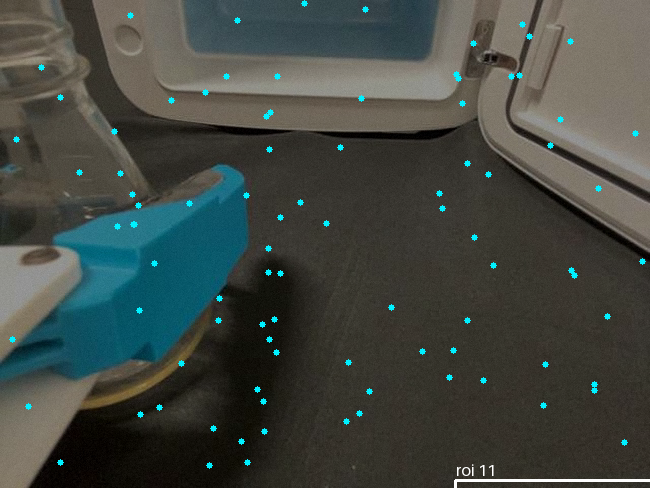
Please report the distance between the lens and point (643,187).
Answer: Point (643,187) sits about 217 mm away.
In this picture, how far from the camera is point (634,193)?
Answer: Maybe 223 mm.
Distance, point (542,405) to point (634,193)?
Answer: Estimated: 130 mm.
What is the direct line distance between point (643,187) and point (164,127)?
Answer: Around 299 mm, point to point.
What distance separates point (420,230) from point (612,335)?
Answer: I'd say 97 mm.
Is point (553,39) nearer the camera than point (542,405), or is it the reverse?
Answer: Point (542,405), it seems.
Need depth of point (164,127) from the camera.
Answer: Point (164,127) sits about 328 mm away.
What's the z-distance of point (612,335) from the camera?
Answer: About 186 mm from the camera.
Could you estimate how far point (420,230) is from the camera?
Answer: Roughly 239 mm.
